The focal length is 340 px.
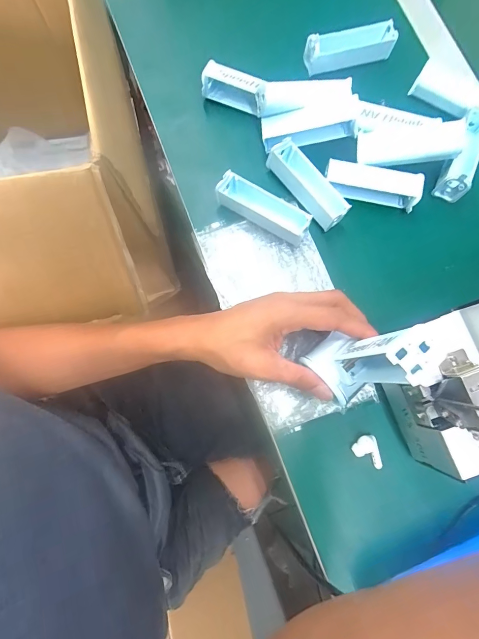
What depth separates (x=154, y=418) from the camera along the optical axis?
47.8 centimetres

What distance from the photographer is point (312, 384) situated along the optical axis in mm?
293

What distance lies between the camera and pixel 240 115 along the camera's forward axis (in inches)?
15.47

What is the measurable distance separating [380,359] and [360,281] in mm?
153

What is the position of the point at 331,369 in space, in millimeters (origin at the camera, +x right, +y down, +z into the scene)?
(80, 43, 293)

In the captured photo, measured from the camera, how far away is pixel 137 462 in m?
0.424

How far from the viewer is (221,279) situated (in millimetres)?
361

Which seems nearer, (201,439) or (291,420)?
(291,420)

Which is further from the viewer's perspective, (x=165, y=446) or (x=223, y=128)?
(x=165, y=446)

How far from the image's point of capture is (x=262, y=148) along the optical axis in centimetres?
38.2

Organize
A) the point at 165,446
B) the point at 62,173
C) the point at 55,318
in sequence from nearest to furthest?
the point at 62,173
the point at 55,318
the point at 165,446

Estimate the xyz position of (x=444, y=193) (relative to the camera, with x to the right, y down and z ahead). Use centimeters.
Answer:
(22.6, -14.0, 37.5)

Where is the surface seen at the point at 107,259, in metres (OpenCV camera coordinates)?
(-0.128, -0.059, 0.330)

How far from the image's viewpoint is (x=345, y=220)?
15.05 inches

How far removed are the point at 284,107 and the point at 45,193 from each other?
25.0 centimetres

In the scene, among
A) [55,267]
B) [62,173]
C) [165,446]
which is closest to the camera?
[62,173]

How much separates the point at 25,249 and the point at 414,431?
39.3 cm

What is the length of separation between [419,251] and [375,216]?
6.8 cm

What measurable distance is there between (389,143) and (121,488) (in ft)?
1.532

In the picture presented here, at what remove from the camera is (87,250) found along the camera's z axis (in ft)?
1.054

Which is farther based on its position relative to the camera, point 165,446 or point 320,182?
point 165,446

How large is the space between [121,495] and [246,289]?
9.93 inches

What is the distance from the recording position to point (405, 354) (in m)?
0.201
